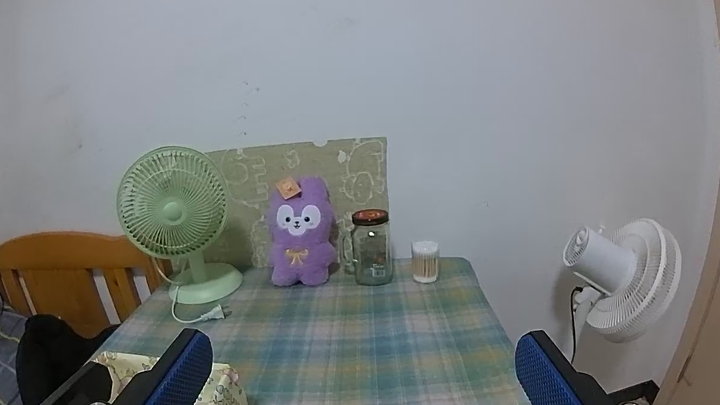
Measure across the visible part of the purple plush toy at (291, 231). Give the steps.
Physical size ≈ 12.3 cm
Endpoints: (271, 233), (330, 230)
Apparent size = √((330 − 271)² + (233 − 230)²) = 59 px
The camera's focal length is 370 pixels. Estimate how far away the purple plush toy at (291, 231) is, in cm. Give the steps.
Depth = focal length × physical size / apparent size = 370 × 12.3 / 59 = 77.1 cm
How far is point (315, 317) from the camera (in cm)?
63.3
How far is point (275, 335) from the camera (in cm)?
58.7
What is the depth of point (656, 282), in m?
0.549
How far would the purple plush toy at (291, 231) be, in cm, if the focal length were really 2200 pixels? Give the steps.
Depth = focal length × physical size / apparent size = 2200 × 12.3 / 59 = 458.6 cm
